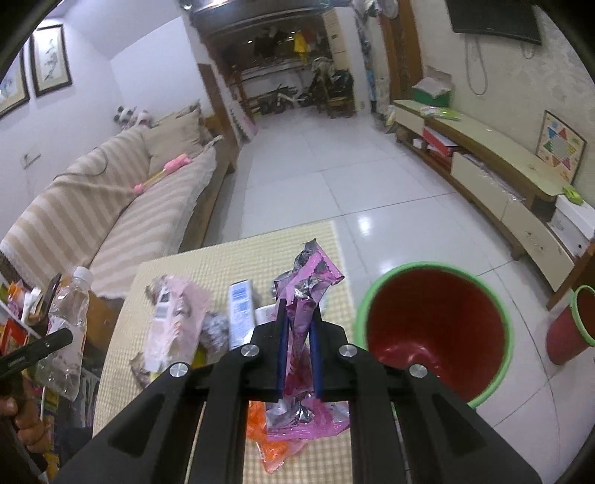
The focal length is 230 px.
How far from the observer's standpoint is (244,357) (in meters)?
0.076

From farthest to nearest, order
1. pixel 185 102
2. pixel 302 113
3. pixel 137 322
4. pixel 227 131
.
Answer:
pixel 302 113
pixel 227 131
pixel 185 102
pixel 137 322

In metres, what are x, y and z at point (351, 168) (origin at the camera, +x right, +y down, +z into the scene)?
(0.394, -0.611, 1.580)

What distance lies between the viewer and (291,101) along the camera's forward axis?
369.5cm

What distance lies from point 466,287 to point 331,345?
34.1 centimetres

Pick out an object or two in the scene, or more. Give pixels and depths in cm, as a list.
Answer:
- red bin [435, 328]: 38.1 cm
- crumpled pink wrapper [303, 298]: 10.2 cm

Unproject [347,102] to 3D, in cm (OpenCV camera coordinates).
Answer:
(66.6, -199.5, 255.0)

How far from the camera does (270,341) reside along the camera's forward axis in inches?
3.49

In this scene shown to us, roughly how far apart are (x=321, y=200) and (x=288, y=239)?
933mm

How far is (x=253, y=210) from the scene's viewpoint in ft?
4.738

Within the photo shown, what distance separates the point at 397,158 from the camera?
62.07 inches

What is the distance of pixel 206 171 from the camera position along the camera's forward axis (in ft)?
4.116

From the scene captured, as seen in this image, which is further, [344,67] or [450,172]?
[344,67]

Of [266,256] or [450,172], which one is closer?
[266,256]

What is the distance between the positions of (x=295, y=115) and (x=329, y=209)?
2855 mm

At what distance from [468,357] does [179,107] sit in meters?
2.392

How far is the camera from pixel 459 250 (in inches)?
34.41

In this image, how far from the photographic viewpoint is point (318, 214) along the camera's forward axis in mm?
1271
